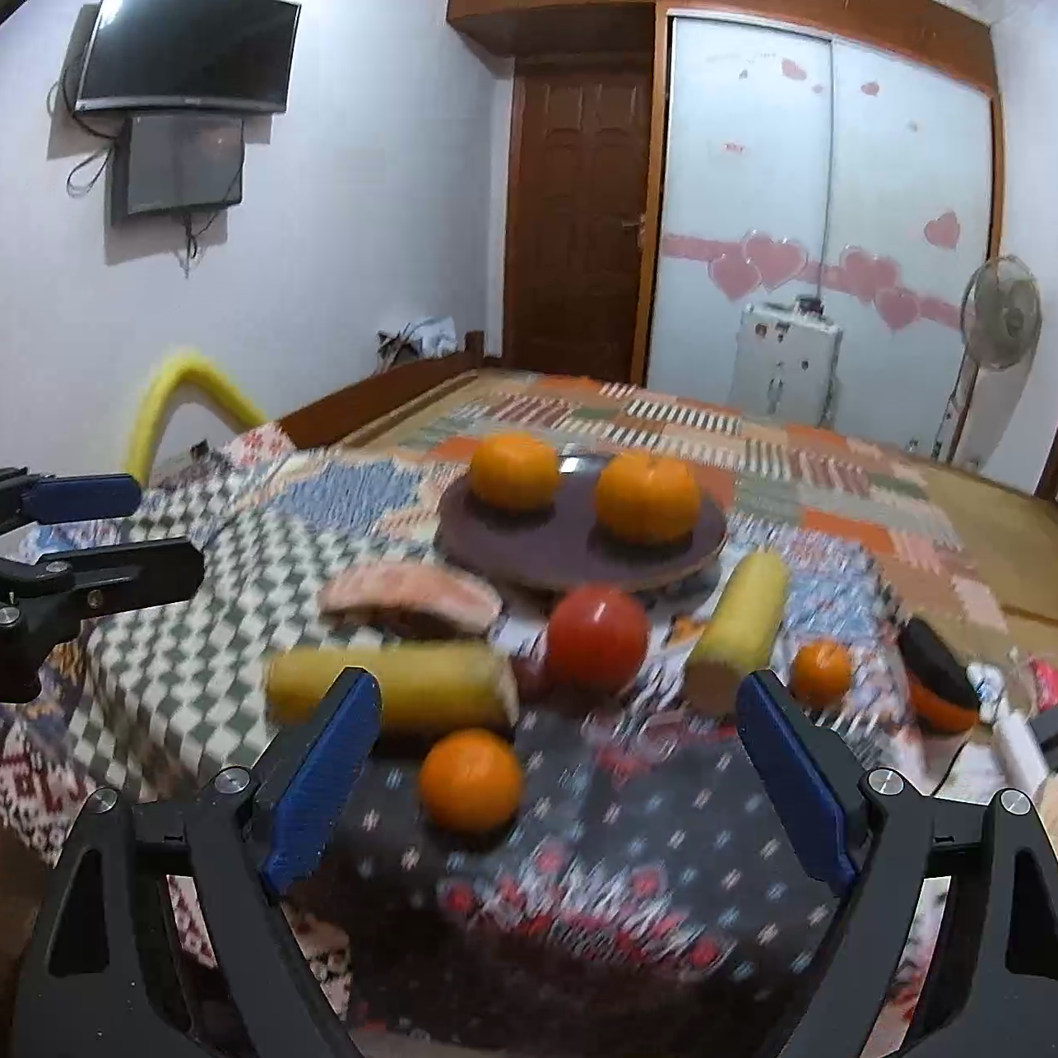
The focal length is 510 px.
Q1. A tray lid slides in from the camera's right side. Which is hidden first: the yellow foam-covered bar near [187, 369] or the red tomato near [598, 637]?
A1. the red tomato

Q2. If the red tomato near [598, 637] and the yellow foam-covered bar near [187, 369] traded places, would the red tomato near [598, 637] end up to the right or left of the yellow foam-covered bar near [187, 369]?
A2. left

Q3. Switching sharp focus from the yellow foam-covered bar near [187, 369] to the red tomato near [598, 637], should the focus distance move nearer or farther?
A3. nearer

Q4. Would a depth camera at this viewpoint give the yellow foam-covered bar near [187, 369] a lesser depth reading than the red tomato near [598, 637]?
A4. no

